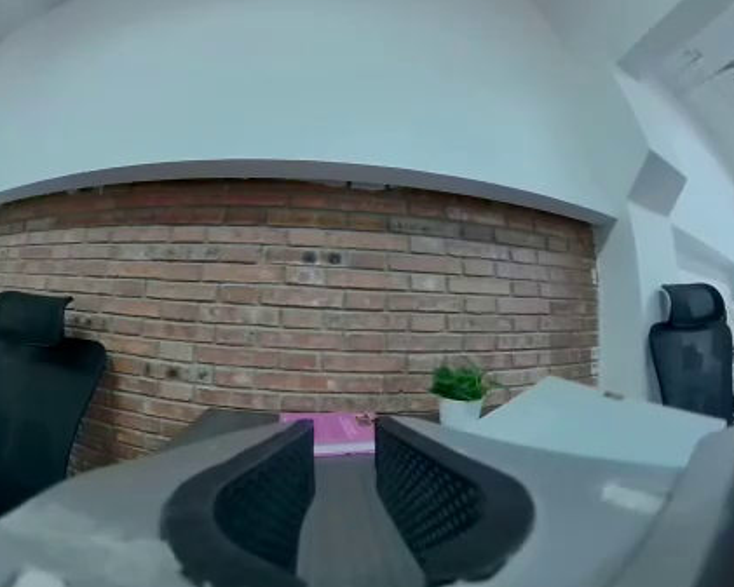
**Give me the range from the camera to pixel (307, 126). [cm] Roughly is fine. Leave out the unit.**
61

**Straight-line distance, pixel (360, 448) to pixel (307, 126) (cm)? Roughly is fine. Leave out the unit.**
78

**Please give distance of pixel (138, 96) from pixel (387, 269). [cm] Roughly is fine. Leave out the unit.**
98

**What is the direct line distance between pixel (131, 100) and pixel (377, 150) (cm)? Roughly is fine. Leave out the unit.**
81

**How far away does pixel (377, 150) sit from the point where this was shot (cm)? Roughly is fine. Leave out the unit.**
64

